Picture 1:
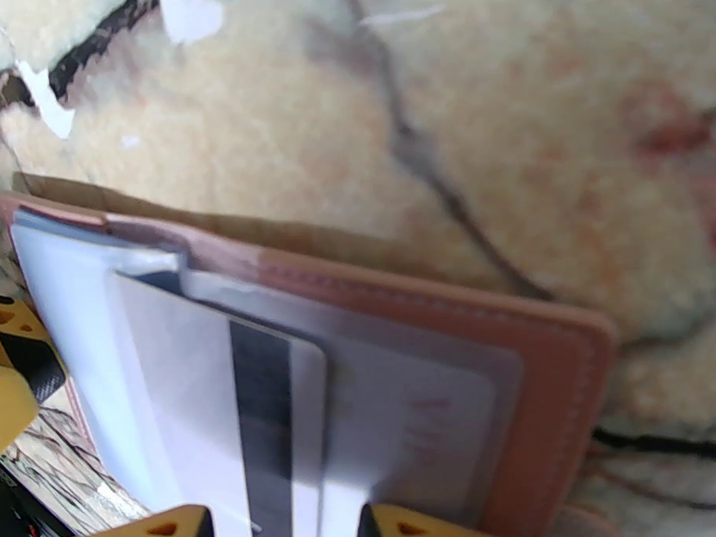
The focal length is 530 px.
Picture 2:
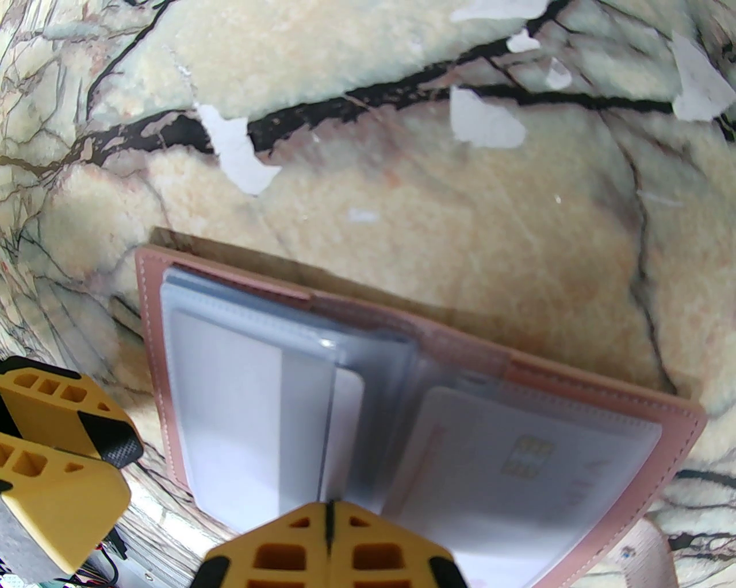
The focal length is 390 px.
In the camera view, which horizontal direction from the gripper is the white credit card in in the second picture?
left
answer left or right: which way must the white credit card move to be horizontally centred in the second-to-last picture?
right
